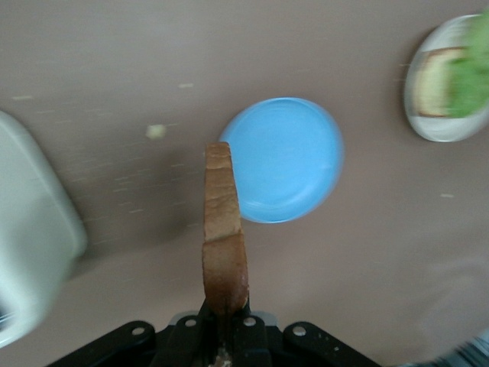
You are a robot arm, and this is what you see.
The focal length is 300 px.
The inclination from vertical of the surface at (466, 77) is 78°.
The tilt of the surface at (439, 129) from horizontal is 13°.
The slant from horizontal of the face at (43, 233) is 89°.
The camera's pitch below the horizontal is 65°.
